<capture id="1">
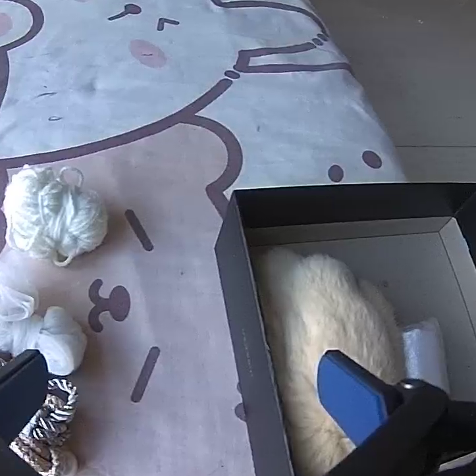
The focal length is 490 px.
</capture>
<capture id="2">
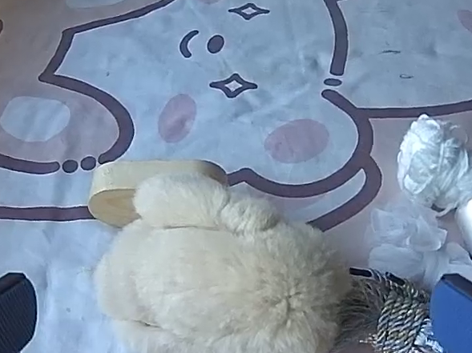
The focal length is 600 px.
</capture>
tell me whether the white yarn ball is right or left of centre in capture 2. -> right
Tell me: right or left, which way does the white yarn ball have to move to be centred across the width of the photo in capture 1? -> right
